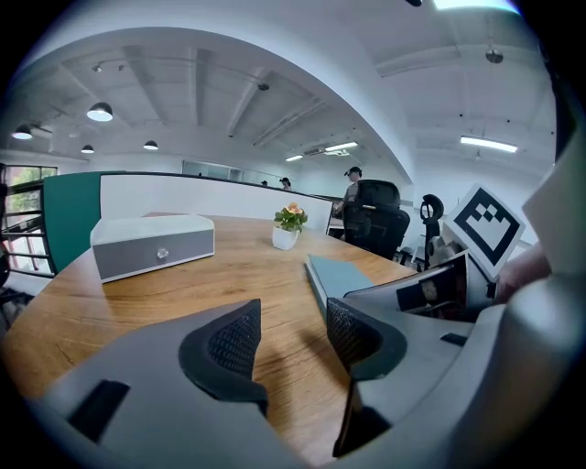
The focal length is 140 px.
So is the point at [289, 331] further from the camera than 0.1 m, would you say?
yes
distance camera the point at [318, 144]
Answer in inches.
around 179.4 in
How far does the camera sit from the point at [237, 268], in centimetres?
around 29.0 cm
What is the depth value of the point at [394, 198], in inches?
around 30.6 in
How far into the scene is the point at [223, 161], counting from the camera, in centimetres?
around 457.9 cm
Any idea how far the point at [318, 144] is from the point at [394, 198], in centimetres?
around 487.5 cm
